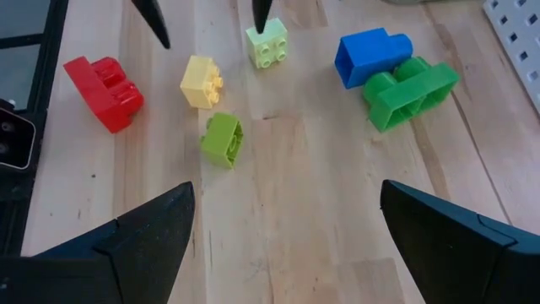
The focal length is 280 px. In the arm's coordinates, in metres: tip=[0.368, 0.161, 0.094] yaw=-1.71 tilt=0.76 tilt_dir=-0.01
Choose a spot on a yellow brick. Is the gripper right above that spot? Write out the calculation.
Yellow brick: pixel (201, 84)
Where the gripper would land: (300, 228)
Error right in the picture ≈ -0.073 m
Error up in the picture ≈ 0.106 m
Picture right, in the arm's axes = (cos(yaw), sin(yaw)) = (cos(-1.71), sin(-1.71)) = (-0.139, -0.990)
Picture up, in the arm's axes = (-sin(yaw), cos(yaw)) = (0.990, -0.139)
Move = error right × picture right + error up × picture up = -0.073 × (-0.139, -0.990) + 0.106 × (0.990, -0.139) = (0.115, 0.058) m
Target = tip + move = (0.368, 0.161) + (0.115, 0.058) = (0.483, 0.219) m
Length of the move = √(0.115² + 0.058²) = 0.129 m
Lined up (within 0.02 m)? 0.129 ≥ 0.02, so no
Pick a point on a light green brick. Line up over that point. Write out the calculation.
Light green brick: pixel (268, 43)
Where the gripper would land: (300, 228)
Error right in the picture ≈ -0.021 m
Error up in the picture ≈ 0.148 m
Picture right, in the arm's axes = (cos(yaw), sin(yaw)) = (cos(-1.71), sin(-1.71)) = (-0.139, -0.990)
Picture up, in the arm's axes = (-sin(yaw), cos(yaw)) = (0.990, -0.139)
Move = error right × picture right + error up × picture up = -0.021 × (-0.139, -0.990) + 0.148 × (0.990, -0.139) = (0.149, 0.000) m
Target = tip + move = (0.368, 0.161) + (0.149, 0.000) = (0.517, 0.161) m
Length of the move = √(0.149² + 0.000²) = 0.149 m
Lined up before the move (within 0.02 m)? 0.149 ≥ 0.02, so no
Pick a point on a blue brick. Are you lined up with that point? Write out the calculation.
Blue brick: pixel (372, 51)
Where the gripper would land: (300, 228)
Error right in the picture ≈ 0.063 m
Error up in the picture ≈ 0.133 m
Picture right, in the arm's axes = (cos(yaw), sin(yaw)) = (cos(-1.71), sin(-1.71)) = (-0.139, -0.990)
Picture up, in the arm's axes = (-sin(yaw), cos(yaw)) = (0.990, -0.139)
Move = error right × picture right + error up × picture up = 0.063 × (-0.139, -0.990) + 0.133 × (0.990, -0.139) = (0.123, -0.081) m
Target = tip + move = (0.368, 0.161) + (0.123, -0.081) = (0.491, 0.080) m
Length of the move = √(0.123² + (-0.081)²) = 0.147 m
Lined up (within 0.02 m)? 0.147 ≥ 0.02, so no
